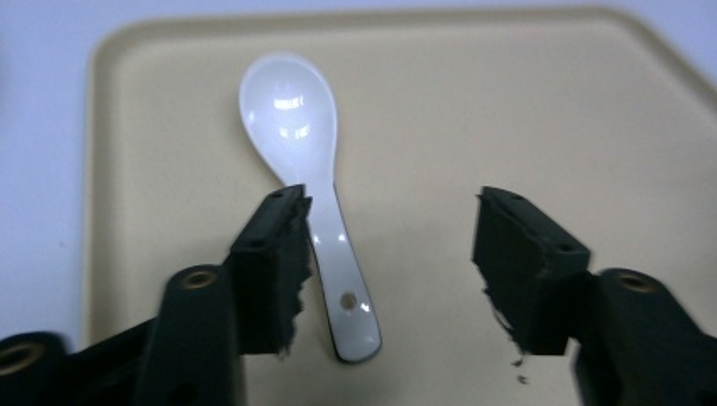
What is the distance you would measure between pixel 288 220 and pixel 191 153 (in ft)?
0.343

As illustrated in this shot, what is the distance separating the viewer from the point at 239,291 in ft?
0.240

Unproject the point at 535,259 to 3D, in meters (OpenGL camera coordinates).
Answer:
(0.036, -0.012, -0.076)

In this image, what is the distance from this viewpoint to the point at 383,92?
8.20 inches

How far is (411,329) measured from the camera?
14.2cm

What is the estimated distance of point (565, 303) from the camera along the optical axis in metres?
0.075

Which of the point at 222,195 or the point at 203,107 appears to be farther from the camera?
the point at 203,107

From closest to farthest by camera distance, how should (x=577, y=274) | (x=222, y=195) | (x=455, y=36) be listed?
(x=577, y=274) < (x=222, y=195) < (x=455, y=36)

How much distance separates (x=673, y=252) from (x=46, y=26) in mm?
347

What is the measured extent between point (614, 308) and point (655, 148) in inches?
8.72

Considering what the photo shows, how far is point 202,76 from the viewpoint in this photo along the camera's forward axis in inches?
7.51

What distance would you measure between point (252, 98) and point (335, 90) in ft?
0.173

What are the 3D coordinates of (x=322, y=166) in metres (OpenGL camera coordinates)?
(-0.016, 0.016, -0.164)

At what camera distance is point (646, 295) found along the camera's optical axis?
0.065m

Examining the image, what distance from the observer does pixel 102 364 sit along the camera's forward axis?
0.061m

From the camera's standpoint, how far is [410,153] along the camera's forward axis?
0.188 m

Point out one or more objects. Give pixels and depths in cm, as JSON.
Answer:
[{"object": "beige tray", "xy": [508, 109], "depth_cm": 22.0}, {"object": "white ceramic spoon", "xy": [291, 119], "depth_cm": 16.9}]

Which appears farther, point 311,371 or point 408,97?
point 408,97
